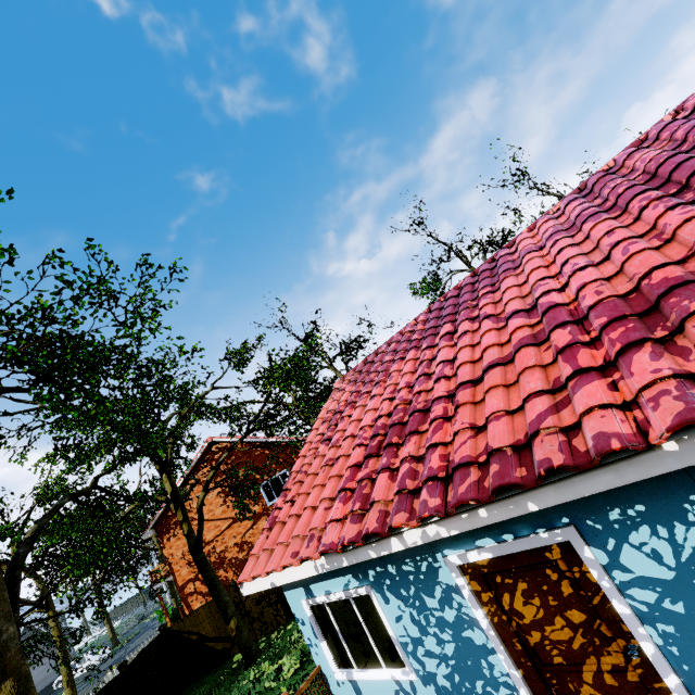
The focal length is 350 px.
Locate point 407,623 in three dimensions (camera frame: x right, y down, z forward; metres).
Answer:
(0.90, 4.12, 5.18)

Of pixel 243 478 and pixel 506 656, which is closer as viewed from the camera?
pixel 506 656

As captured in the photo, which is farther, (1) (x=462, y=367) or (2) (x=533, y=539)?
(1) (x=462, y=367)

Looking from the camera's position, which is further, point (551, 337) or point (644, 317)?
point (551, 337)

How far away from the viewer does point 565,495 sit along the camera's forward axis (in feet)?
10.2

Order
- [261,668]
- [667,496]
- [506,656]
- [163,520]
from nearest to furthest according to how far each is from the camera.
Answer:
[667,496] < [506,656] < [261,668] < [163,520]

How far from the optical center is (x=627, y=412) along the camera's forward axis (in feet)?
9.84

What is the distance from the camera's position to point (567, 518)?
367cm

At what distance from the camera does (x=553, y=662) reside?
400 centimetres

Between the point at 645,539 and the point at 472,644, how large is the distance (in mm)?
2705

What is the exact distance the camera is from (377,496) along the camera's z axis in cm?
491

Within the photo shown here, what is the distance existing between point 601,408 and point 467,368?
2384 mm

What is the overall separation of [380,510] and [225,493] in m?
19.9

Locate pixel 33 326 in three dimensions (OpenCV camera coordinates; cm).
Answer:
(-749, -50, 828)

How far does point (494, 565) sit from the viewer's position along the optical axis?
4242 millimetres

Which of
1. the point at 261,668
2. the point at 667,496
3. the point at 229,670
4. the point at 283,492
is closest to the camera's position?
the point at 667,496

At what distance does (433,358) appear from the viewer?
22.6 ft

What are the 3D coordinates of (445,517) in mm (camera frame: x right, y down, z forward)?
(1090, 1886, 3855)

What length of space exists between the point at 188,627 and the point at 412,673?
14.5 meters

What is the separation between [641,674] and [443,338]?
5030mm

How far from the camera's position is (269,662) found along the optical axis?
12070 millimetres

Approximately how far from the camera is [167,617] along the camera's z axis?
2236 centimetres

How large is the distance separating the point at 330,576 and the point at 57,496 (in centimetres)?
2135
